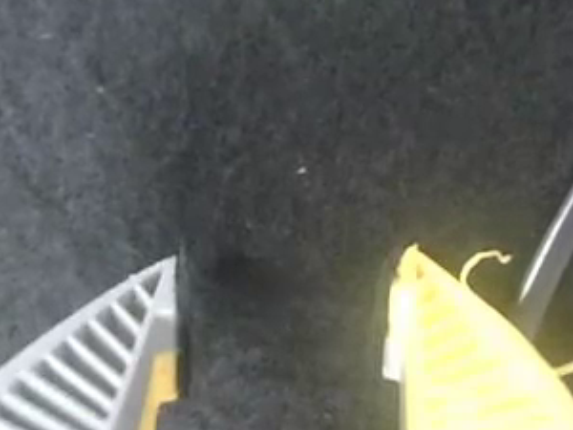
Question: Find the distance between the spot at column 520, row 148 and the spot at column 551, row 31. (in meters)
Answer: 0.017

Question: Estimate the distance from the camera to the spot at column 264, row 316. (in meters)
Answer: 0.130

Question: I'd like to know the distance between the spot at column 264, row 316 and the spot at column 178, row 216. (in meters)
Answer: 0.020

